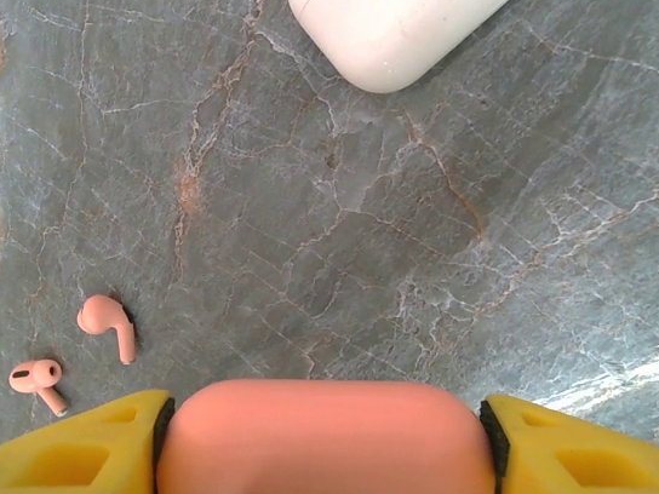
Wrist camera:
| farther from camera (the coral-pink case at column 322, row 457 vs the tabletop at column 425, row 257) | the tabletop |
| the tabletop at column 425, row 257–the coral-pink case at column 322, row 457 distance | 3.2 in |
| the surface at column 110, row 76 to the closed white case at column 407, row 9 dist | 4.5 in |
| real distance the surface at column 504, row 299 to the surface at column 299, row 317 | 2.7 in |
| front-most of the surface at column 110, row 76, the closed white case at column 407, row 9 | the closed white case at column 407, row 9 |
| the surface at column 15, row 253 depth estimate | 8.7 in |
